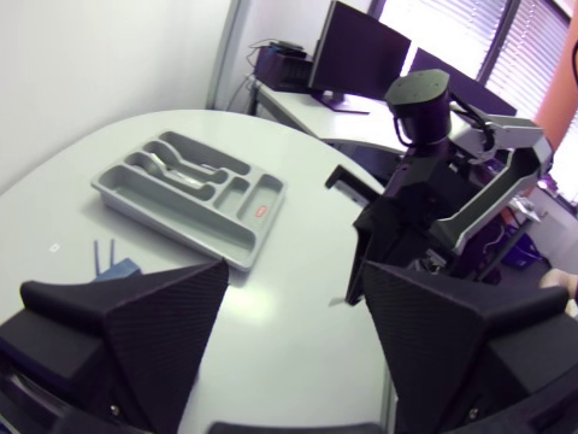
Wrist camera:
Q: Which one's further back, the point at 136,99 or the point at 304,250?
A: The point at 136,99
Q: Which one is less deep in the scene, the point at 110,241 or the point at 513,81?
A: The point at 110,241
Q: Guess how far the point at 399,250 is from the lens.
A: 23.7 centimetres
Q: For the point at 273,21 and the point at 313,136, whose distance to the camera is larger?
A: The point at 273,21
